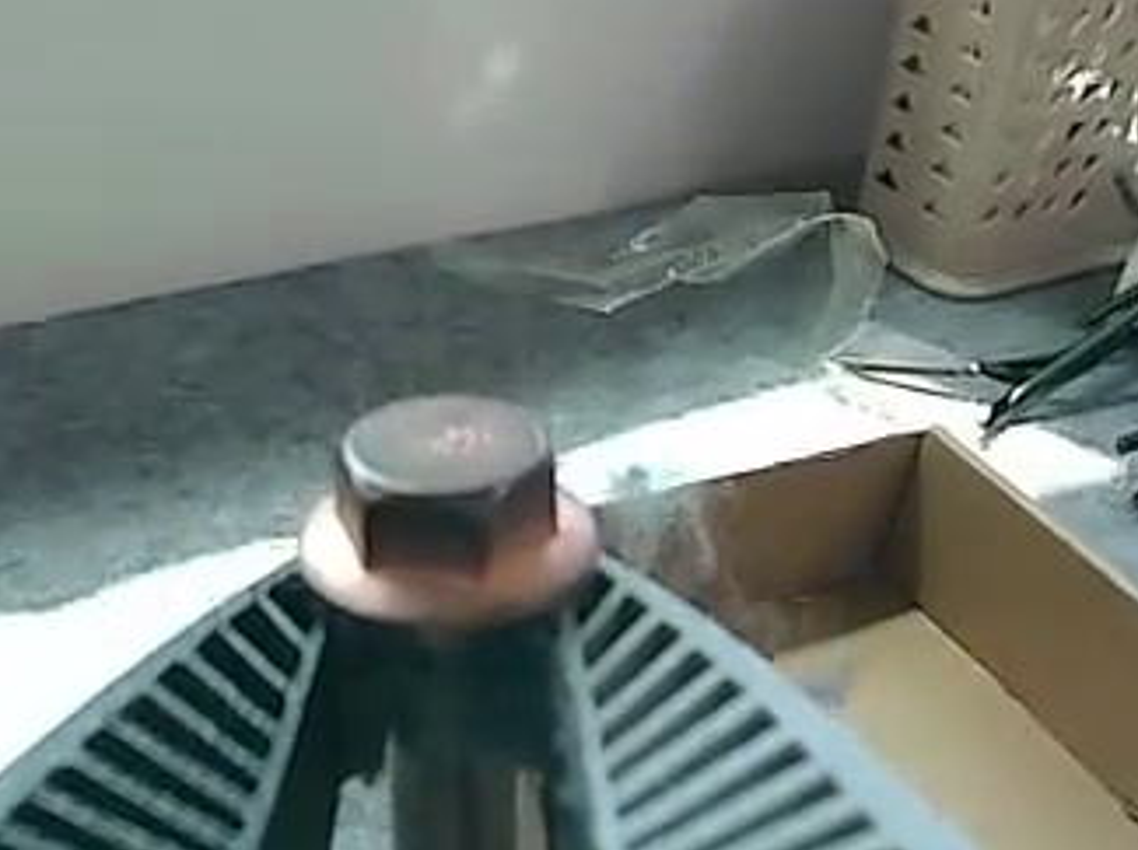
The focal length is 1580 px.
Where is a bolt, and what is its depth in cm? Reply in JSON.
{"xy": [442, 477], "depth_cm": 11.1}
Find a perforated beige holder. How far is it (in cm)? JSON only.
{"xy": [1073, 22], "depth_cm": 57.1}
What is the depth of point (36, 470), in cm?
45.9
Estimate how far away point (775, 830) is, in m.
0.090
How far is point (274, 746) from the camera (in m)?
0.105
